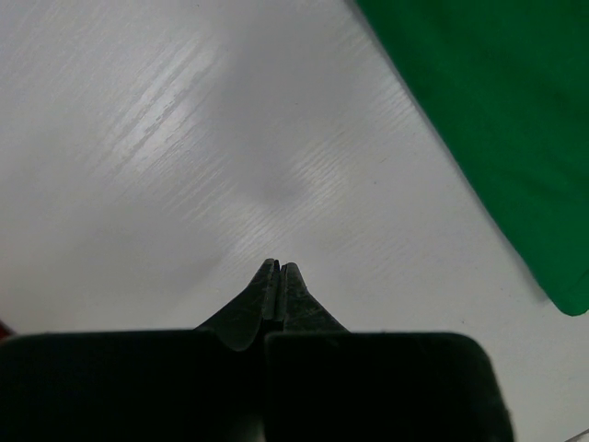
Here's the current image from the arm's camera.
Prompt: Can you tell how far point (87, 311) is from the camera? A rough figure will do.
Response: 192 millimeters or so.

Prompt: What's the distance between point (246, 27) and point (376, 90)? A rough figure will do.
Response: 61 millimeters

Prompt: Which is the more distant of point (380, 113) and point (246, 27)?
Response: Point (380, 113) is the farther one.

Prompt: Point (136, 175) is how far from the camera? A rough figure will do.
Response: Estimated at 163 millimeters.

Prompt: How far are point (380, 113) and point (136, 175) from each other? A rough figure will do.
Response: It comes to 114 millimeters.

